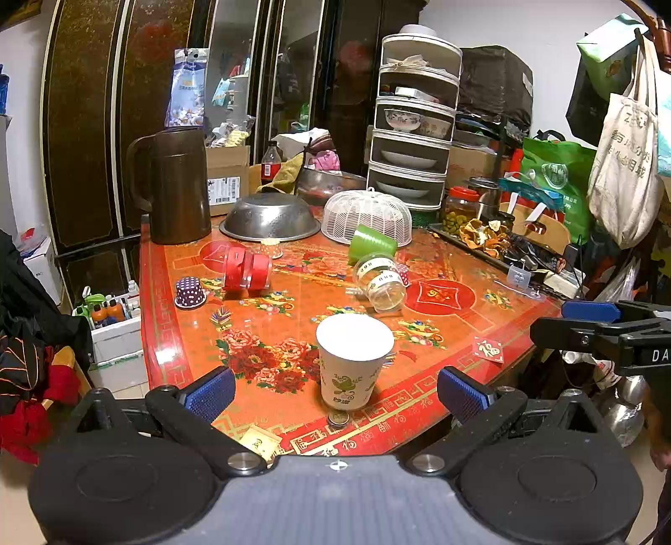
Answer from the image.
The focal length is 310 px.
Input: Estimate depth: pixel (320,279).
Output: 0.541 m.
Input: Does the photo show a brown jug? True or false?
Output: True.
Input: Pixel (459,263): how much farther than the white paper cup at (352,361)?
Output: 0.415 m.
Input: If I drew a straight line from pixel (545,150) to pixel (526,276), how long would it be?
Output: 0.694 m.
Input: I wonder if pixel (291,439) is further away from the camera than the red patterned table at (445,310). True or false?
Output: False.
